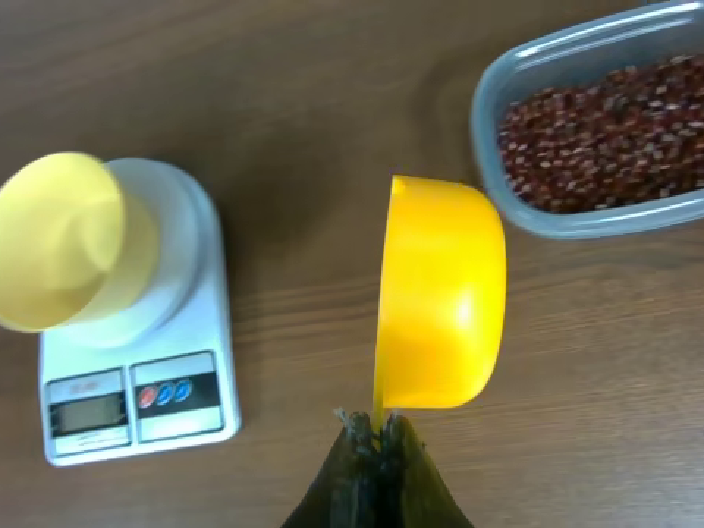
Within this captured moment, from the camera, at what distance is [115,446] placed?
13.77 inches

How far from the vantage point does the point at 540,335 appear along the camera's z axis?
298mm

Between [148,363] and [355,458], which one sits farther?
[148,363]

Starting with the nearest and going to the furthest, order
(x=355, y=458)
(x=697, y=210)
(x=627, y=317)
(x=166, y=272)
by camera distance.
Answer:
(x=355, y=458) → (x=697, y=210) → (x=627, y=317) → (x=166, y=272)

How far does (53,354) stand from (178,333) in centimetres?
10.8

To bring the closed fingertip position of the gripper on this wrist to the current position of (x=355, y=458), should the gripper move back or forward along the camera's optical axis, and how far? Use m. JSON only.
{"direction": "back", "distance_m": 0.021}

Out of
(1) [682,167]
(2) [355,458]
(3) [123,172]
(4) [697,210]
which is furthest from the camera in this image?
(3) [123,172]

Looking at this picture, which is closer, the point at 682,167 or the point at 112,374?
the point at 682,167

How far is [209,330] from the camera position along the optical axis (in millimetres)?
341

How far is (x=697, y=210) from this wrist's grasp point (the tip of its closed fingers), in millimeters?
222

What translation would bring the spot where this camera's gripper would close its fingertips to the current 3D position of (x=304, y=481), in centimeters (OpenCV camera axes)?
(-3.8, 11.1, 22.6)

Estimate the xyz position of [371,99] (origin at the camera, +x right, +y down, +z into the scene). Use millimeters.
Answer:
(16, -130, 374)

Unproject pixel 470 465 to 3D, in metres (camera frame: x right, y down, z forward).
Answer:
(0.074, 0.126, 0.292)

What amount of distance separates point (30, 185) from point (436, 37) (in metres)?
0.316

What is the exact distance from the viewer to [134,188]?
14.33 inches

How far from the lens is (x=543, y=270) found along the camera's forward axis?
12.06 inches

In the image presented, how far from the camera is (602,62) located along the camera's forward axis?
0.891 ft

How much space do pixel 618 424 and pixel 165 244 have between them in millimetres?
320

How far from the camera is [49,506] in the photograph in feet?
1.215

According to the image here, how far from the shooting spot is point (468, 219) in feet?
0.333

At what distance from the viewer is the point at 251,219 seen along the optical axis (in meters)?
0.380

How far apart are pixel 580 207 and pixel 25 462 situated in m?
0.445

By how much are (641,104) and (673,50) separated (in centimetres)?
3.5

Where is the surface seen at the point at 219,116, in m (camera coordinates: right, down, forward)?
(-0.112, -0.126, 0.413)

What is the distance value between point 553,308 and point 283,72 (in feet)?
0.942

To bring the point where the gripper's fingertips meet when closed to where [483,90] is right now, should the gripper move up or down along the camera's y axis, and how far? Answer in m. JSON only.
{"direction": "up", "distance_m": 0.134}
